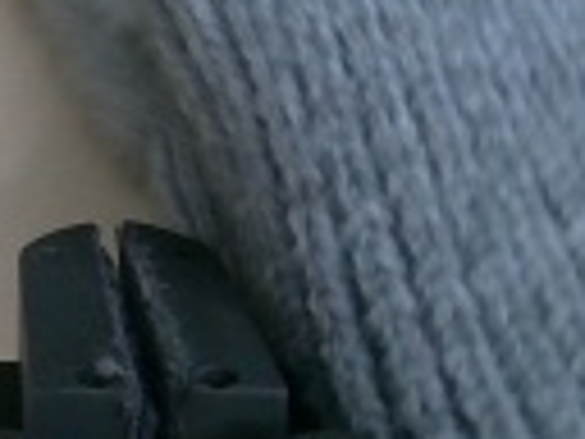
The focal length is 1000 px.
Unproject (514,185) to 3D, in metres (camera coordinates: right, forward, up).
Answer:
(0.019, 0.098, 0.003)

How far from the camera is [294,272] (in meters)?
0.092

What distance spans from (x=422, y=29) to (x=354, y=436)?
41 millimetres

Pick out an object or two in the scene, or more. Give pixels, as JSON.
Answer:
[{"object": "ribbed cuff", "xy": [559, 203]}]

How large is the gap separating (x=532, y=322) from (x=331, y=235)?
0.019m

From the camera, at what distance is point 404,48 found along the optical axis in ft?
0.323

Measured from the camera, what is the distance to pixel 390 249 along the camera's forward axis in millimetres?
93

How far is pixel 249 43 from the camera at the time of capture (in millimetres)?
95

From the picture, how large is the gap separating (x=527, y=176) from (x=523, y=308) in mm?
13

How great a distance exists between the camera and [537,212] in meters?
0.098

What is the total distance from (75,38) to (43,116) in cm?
1.3

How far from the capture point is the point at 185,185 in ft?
0.345

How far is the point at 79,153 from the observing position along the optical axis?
137mm

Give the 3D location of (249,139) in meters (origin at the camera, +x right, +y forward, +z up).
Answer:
(-0.004, 0.094, 0.007)

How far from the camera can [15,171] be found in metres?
0.132
